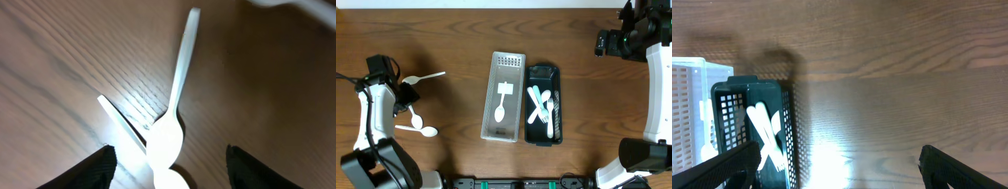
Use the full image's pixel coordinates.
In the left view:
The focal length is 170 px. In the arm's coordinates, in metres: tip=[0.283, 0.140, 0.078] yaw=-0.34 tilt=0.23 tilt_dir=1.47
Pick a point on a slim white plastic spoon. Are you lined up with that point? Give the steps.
Slim white plastic spoon: pixel (179, 79)
Going straight down, the gripper lands at: (173, 107)
Gap right in the picture ≈ 0.005 m
Gap up in the picture ≈ 0.030 m
Picture right, in the arm's axes = (cos(yaw), sin(yaw)) = (cos(-0.34), sin(-0.34)) = (0.943, -0.333)
Picture up, in the arm's axes = (-sin(yaw), cos(yaw)) = (0.333, 0.943)
Move = gap right × picture right + gap up × picture up = 0.005 × (0.943, -0.333) + 0.030 × (0.333, 0.943) = (0.015, 0.027) m
Target = tip + move = (0.283, 0.140) + (0.015, 0.027) = (0.298, 0.167) m
Length of the move = √(0.015² + 0.027²) = 0.031 m
Lined up (within 0.02 m)? 0.031 ≥ 0.02, so no
